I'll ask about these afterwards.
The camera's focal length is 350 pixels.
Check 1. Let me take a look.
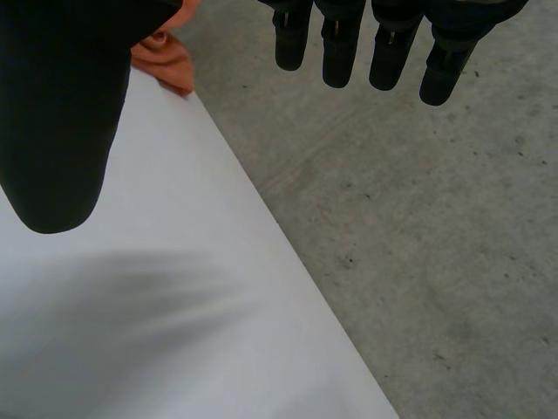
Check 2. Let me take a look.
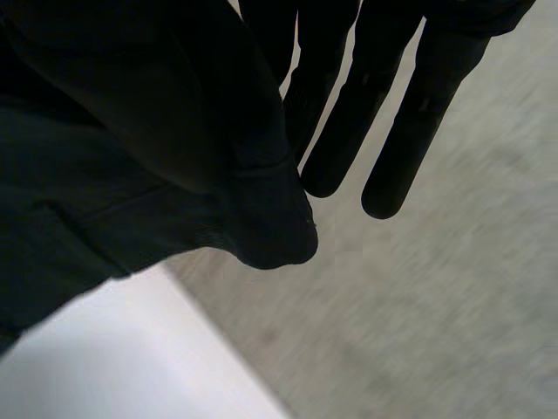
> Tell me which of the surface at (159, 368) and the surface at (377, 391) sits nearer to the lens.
surface at (159, 368)
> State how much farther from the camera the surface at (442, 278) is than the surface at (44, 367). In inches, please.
7.0
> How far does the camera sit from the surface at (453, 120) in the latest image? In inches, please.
22.0
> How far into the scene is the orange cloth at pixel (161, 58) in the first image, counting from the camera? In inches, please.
23.2
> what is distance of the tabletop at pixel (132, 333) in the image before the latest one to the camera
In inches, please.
9.0
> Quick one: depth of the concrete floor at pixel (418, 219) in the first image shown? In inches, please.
22.4
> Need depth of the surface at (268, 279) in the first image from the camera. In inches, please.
18.1
